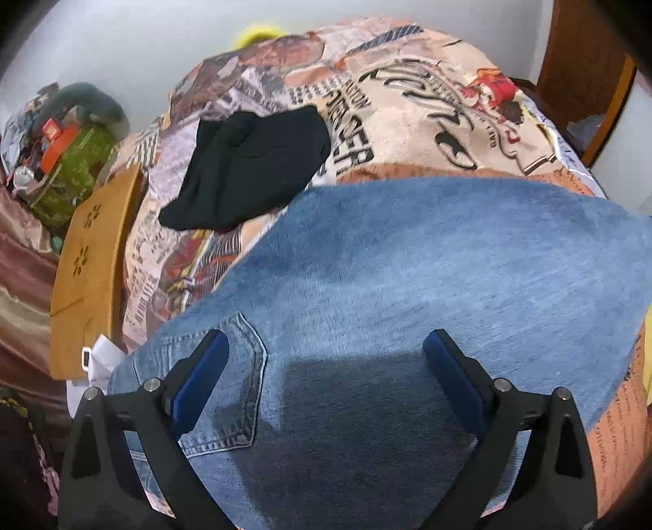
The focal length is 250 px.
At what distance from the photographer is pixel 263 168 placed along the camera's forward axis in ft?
1.11

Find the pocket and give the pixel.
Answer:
(240,358)

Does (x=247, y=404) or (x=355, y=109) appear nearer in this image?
(x=247, y=404)

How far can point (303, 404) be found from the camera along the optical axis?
0.12 metres

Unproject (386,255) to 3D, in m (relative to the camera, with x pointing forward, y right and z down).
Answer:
(0.153, 0.037, -0.005)

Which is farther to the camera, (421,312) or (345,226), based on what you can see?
(345,226)

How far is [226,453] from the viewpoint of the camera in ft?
0.40

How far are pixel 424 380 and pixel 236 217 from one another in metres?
0.30

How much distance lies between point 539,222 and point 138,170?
74.3 centimetres

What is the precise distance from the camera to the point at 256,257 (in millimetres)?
200

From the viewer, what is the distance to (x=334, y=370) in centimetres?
12.3

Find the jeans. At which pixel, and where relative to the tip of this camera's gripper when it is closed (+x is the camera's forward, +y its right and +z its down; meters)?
[407, 285], offset (0.006, 0.046, -0.022)

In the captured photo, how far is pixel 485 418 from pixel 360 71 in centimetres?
52.3

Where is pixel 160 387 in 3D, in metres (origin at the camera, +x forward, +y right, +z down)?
(0.061, -0.055, 0.041)

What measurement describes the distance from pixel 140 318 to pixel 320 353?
0.851 feet

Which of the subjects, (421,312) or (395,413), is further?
(421,312)

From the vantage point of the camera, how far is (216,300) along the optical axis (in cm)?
20.3

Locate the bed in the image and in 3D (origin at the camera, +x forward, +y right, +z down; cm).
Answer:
(428, 122), at (23.2, 11.3, -15.7)

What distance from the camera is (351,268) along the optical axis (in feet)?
0.52

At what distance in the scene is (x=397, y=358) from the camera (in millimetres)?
115
